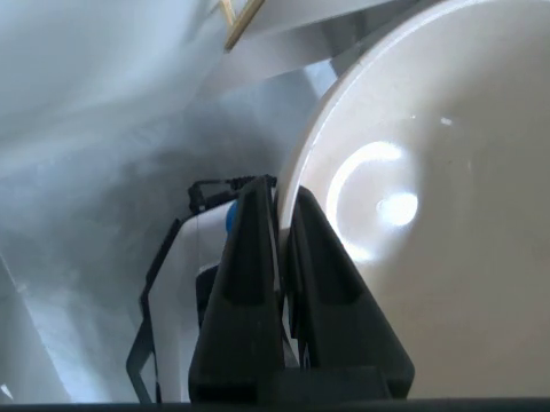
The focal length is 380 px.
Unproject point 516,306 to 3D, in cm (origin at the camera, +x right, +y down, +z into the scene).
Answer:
(9.9, 4.1, 15.9)

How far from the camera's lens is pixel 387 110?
146 millimetres

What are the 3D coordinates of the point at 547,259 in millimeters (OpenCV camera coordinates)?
(110, 22, 158)

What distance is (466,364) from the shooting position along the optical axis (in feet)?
0.49

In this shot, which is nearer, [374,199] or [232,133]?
[374,199]

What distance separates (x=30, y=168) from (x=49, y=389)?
444mm

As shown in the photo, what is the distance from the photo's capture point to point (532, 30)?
12.0 cm

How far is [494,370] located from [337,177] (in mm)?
96

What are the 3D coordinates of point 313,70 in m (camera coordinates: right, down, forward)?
(0.093, -0.339, 0.943)

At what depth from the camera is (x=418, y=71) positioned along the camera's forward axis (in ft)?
0.44

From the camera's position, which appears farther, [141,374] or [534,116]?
[141,374]

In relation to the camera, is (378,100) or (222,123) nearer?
(378,100)

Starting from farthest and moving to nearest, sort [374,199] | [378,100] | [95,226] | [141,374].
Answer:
[95,226], [141,374], [374,199], [378,100]

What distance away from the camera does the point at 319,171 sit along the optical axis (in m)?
0.15

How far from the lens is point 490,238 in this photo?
167mm

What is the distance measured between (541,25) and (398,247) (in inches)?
3.70

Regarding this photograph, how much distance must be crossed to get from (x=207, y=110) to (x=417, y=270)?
2.457 ft

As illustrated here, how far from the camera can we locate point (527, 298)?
0.521 ft

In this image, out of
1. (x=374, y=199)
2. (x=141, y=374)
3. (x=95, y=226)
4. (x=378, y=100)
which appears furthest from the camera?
(x=95, y=226)

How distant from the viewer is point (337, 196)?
0.526 feet

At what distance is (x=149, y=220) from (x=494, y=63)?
30.33 inches

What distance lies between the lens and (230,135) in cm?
87.2

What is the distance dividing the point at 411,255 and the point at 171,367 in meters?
0.56
